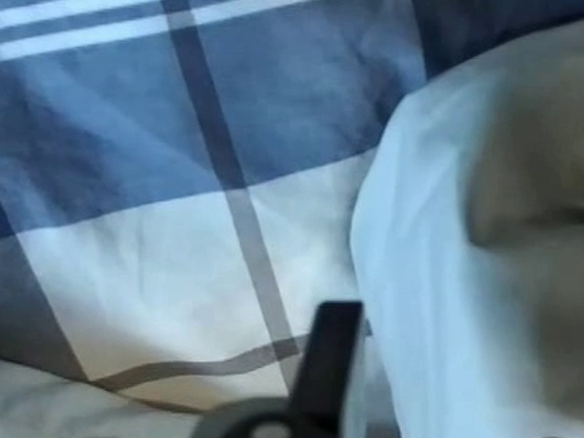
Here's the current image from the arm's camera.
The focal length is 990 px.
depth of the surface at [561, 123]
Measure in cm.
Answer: 32.9 cm
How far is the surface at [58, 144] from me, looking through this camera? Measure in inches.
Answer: 14.1 in
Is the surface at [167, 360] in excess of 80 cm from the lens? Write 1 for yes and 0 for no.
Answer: 0
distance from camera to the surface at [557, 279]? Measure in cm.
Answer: 29.6 cm
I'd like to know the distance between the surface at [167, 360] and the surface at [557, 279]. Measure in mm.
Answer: 173 mm
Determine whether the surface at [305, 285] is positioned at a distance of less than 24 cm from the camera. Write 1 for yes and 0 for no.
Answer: 0
